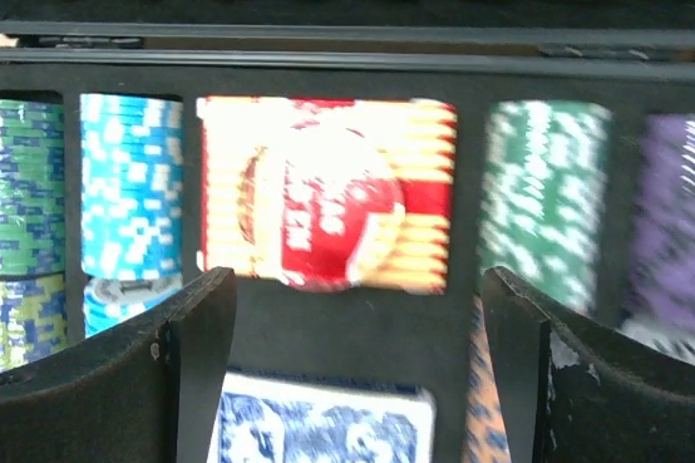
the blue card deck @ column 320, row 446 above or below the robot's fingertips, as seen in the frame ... below
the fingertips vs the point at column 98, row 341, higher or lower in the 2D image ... higher
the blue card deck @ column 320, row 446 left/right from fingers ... 16 millimeters left
